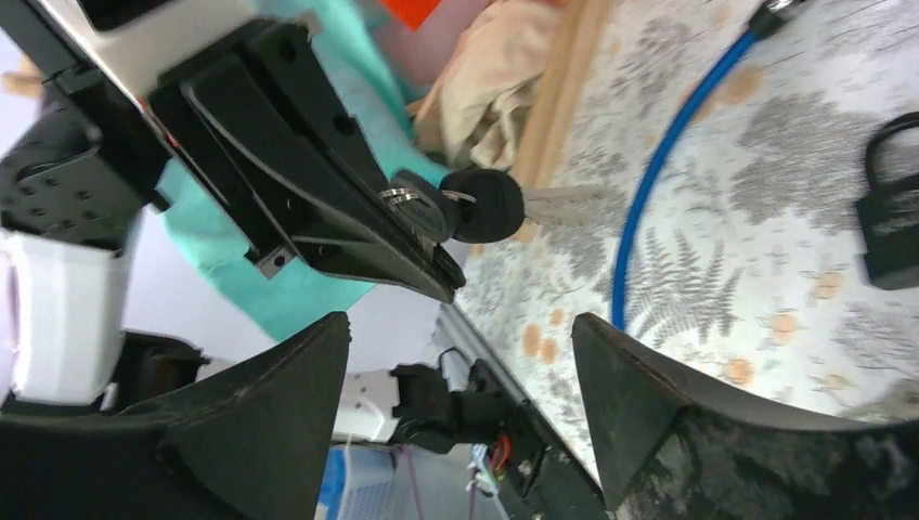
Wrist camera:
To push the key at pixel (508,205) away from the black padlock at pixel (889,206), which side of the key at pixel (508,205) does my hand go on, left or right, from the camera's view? Right
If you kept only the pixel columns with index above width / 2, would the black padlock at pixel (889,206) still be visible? Yes
